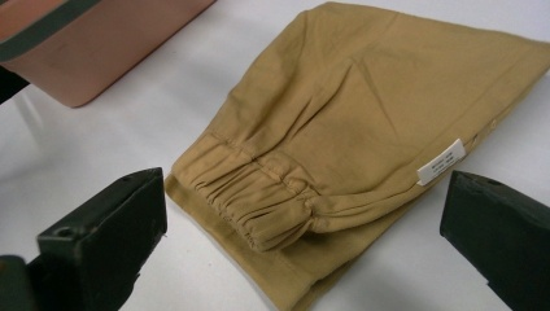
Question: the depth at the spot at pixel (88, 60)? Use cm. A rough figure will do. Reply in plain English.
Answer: From the lens, the spot at pixel (88, 60) is about 30 cm away.

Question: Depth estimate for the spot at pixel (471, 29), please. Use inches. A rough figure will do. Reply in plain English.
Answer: Relative to the camera, the spot at pixel (471, 29) sits at a depth of 7 in.

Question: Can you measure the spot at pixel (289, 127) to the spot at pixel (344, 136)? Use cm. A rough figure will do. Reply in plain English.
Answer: The spot at pixel (289, 127) and the spot at pixel (344, 136) are 4 cm apart.

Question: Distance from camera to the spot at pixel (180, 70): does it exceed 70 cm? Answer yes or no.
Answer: no

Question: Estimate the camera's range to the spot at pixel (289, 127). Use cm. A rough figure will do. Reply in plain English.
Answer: The z-distance from the camera to the spot at pixel (289, 127) is 19 cm.

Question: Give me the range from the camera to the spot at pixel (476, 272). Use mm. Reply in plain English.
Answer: Measured from the camera, the spot at pixel (476, 272) is 135 mm away.

